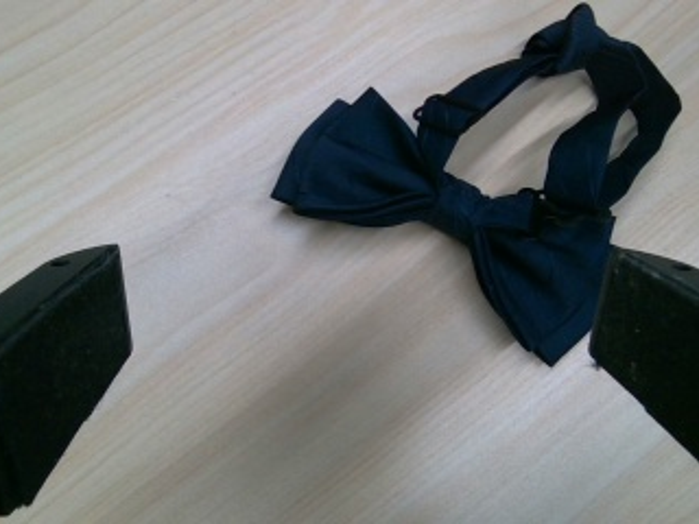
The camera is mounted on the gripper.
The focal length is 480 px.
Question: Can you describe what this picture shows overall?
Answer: A dark navy bow tie with an adjustable neck strap lies on a pale surface with a wood-grain pattern. Two black gripper fingers reach in from the left and right edges of the view.

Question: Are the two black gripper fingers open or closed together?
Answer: Open, spread apart.

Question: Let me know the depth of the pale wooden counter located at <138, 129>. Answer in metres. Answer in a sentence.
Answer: The pale wooden counter located at <138, 129> lies at roughly 0.176 m from the camera.

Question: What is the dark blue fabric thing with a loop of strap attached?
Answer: A bow tie.

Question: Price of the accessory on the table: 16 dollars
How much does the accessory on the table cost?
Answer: It costs 16 dollars.

